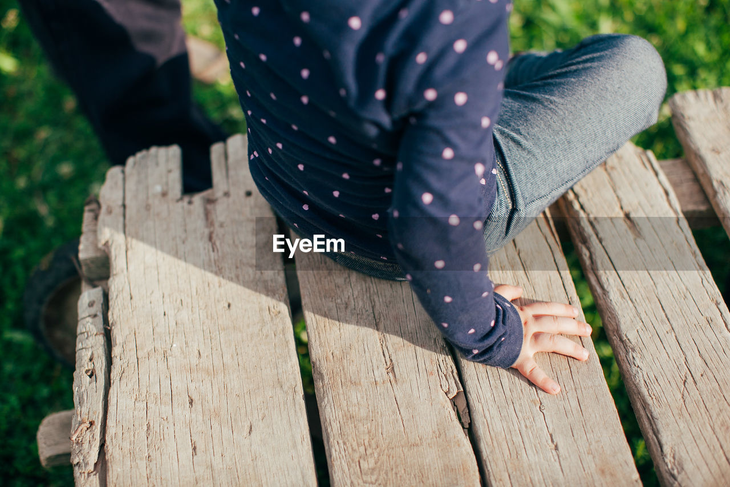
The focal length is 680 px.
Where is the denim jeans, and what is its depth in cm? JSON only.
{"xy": [558, 127], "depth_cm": 71.7}
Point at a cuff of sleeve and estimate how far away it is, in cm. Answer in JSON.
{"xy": [510, 335], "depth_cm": 67.8}
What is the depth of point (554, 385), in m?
0.68
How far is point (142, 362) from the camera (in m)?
0.72
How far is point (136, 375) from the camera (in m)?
0.71
